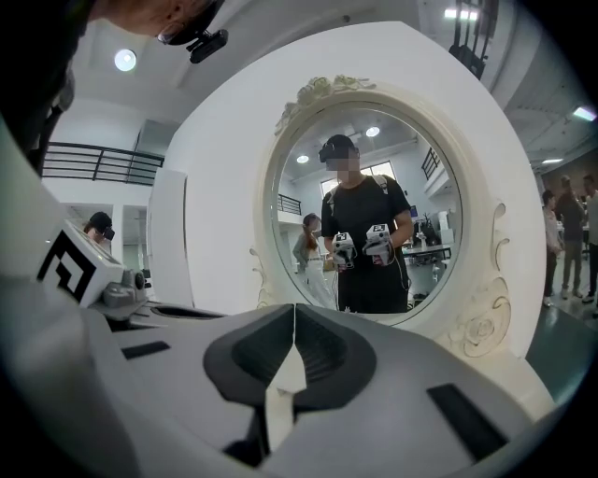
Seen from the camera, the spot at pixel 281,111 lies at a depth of 35.8 cm.
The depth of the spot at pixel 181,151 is 112.1 cm.
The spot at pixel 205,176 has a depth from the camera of 67.4 cm.
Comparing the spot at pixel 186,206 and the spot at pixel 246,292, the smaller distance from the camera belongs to the spot at pixel 246,292.
